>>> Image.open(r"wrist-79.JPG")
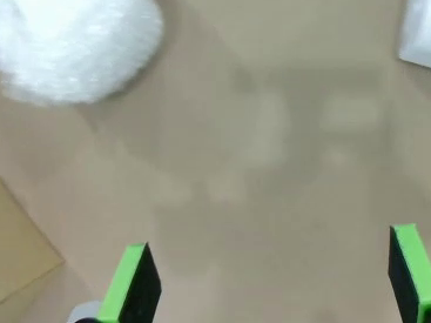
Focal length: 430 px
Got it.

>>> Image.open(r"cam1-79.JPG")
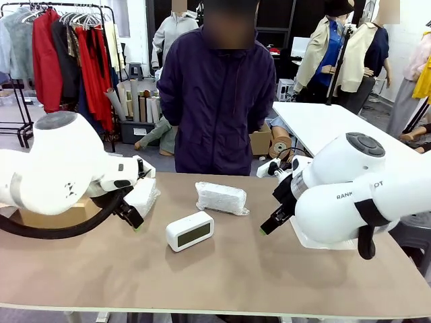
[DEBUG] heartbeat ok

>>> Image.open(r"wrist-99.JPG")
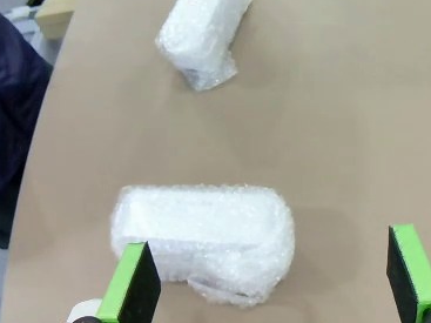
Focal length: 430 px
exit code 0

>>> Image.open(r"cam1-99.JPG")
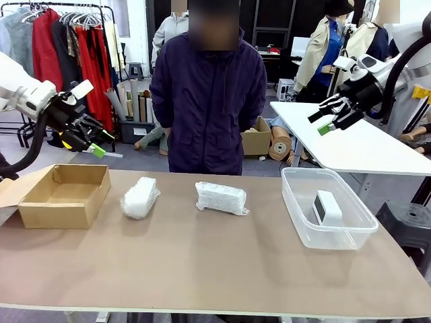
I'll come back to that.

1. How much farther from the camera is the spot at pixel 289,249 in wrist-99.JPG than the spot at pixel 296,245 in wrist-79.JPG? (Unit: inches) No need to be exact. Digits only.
3
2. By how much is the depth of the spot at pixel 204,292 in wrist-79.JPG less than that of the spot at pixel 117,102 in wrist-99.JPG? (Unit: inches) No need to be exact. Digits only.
10
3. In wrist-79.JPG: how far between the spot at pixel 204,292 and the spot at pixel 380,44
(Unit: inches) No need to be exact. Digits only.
7
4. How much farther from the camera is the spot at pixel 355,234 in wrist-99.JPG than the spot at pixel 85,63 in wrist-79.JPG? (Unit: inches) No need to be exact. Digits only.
9
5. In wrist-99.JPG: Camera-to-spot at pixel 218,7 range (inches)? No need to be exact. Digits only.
18
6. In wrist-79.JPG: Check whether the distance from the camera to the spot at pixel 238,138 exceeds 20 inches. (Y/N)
N
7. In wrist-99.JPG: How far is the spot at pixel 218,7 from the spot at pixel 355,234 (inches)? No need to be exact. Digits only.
11
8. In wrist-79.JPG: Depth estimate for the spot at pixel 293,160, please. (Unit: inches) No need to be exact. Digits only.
9
